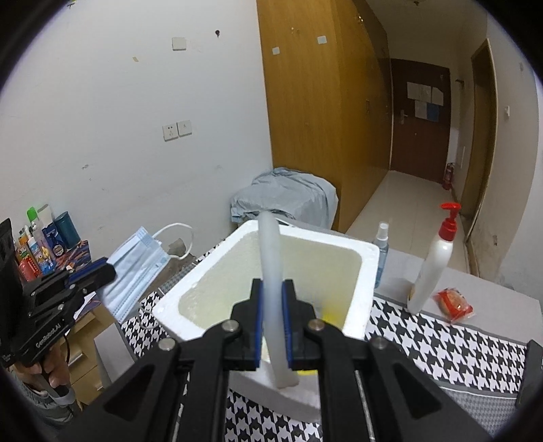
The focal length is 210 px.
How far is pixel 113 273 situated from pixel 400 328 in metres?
0.403

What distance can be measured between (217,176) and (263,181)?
1.244ft

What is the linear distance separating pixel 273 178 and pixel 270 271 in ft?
4.828

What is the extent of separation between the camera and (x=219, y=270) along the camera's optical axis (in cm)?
21.8

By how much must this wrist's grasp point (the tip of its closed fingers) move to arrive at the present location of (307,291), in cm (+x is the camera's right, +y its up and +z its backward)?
(4.7, -4.6, -14.6)

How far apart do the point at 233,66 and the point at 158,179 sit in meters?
0.878

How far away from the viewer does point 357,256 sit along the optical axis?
20.7 centimetres

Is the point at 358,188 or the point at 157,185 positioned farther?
the point at 358,188

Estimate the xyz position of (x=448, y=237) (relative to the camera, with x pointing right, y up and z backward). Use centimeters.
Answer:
(25.0, -0.9, -21.6)

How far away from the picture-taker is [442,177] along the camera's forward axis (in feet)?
8.490

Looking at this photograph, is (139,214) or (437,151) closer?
(139,214)

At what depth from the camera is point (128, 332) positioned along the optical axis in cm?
29.9

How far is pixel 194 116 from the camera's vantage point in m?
0.985

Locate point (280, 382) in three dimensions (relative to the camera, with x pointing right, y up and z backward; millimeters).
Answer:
(5, -86, -96)

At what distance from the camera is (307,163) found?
4.748 ft

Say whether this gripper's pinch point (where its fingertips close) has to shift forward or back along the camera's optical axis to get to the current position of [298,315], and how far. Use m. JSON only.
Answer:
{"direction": "back", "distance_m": 0.041}

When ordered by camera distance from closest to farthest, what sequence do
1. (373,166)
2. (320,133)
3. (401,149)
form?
(320,133)
(373,166)
(401,149)

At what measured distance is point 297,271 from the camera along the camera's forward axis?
26.6cm

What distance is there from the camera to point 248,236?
0.261m

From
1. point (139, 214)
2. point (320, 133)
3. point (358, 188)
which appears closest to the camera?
point (139, 214)

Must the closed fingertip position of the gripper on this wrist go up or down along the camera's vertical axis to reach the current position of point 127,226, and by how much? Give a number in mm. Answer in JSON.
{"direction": "up", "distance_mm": 59}

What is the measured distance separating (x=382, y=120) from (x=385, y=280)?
2.647 metres

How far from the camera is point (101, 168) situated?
27.02 inches

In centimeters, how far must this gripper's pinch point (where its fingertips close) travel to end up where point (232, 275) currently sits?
11.5

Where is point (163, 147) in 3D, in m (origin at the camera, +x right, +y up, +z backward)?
(-0.567, 0.439, -0.918)

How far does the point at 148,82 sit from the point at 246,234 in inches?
41.03

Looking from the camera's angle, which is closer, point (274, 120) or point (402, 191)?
point (274, 120)
